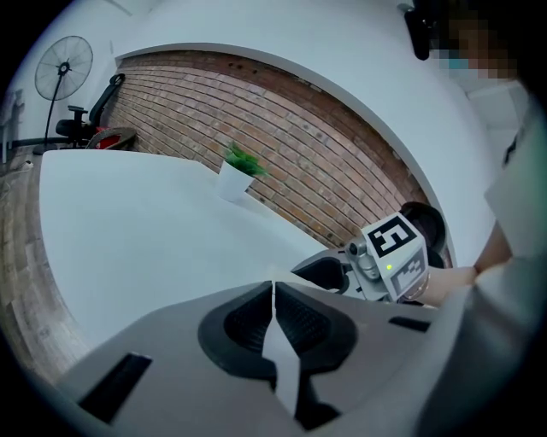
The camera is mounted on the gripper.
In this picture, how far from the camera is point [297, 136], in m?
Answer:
0.624 metres
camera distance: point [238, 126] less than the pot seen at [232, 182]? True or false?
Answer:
False
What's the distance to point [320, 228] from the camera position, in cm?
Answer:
75.5 centimetres
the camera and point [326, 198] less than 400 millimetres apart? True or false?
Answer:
False
